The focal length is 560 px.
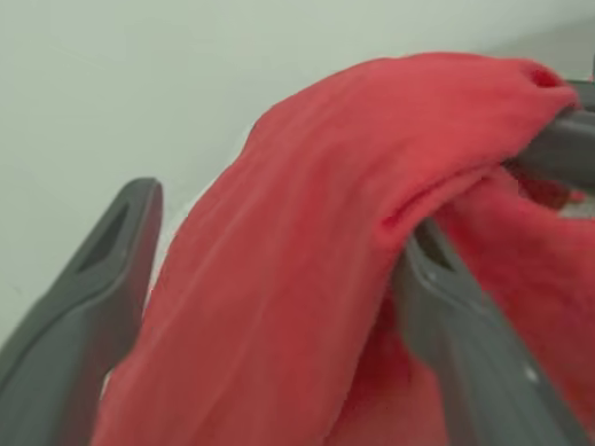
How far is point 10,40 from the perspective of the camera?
45.4 cm

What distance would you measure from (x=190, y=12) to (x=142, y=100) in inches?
4.09

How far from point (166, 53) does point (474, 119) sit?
49.0 centimetres

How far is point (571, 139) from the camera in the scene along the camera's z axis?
141mm

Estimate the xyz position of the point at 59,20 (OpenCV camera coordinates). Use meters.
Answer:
(-0.211, -0.180, 0.470)

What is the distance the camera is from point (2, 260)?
580 mm

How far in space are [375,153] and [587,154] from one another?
6.6 cm

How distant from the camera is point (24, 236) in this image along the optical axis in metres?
0.578

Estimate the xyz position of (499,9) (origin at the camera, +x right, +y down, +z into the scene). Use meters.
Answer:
(0.312, -0.330, 0.857)

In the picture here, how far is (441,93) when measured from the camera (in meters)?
0.126

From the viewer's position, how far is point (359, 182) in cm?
10.7

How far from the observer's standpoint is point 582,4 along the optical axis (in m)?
1.000

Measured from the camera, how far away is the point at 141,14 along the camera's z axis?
514mm

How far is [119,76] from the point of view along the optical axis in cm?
53.9

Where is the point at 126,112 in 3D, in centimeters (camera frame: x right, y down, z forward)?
(-17.8, -11.5, 56.7)
